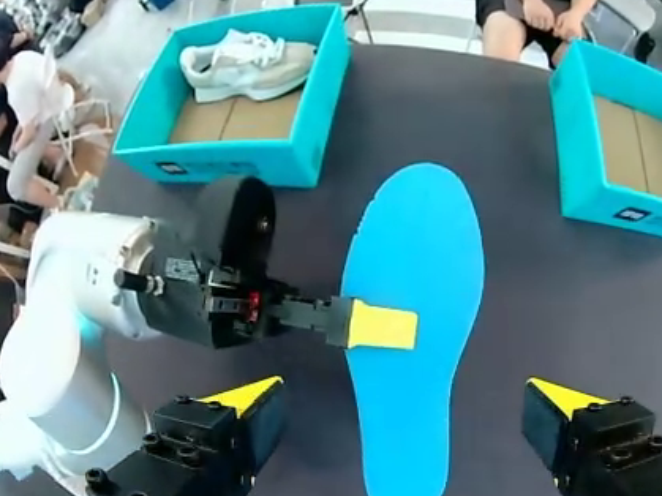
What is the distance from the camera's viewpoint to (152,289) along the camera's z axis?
190mm

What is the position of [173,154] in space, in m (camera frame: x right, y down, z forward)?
(-0.257, -0.147, 0.473)

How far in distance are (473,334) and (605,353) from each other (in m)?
0.246

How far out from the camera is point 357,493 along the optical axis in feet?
1.398

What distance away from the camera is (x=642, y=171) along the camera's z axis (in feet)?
1.384

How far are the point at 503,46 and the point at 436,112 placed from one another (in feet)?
1.827

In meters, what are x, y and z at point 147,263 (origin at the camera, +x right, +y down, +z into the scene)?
(-0.133, 0.009, 0.214)

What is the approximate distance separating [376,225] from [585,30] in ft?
4.030

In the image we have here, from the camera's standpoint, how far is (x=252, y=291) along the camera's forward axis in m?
0.191

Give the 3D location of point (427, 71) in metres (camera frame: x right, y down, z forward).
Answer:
(0.166, -0.340, 0.553)

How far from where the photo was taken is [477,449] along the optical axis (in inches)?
15.89

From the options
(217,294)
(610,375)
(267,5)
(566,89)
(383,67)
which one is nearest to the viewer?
(217,294)

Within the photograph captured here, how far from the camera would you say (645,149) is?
42.6 cm

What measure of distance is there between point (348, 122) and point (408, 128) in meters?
0.105

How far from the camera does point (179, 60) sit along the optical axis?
58.5 cm

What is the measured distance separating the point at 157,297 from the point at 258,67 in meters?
0.484

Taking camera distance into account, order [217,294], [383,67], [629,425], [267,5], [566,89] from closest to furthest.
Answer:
[629,425] < [217,294] < [566,89] < [383,67] < [267,5]

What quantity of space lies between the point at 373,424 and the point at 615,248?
1.709 feet

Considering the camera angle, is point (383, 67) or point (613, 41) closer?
point (383, 67)

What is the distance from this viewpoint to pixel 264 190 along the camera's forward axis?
0.226 m

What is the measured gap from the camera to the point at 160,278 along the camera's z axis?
7.67 inches

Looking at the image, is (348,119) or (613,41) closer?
(348,119)

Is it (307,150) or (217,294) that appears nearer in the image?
(217,294)
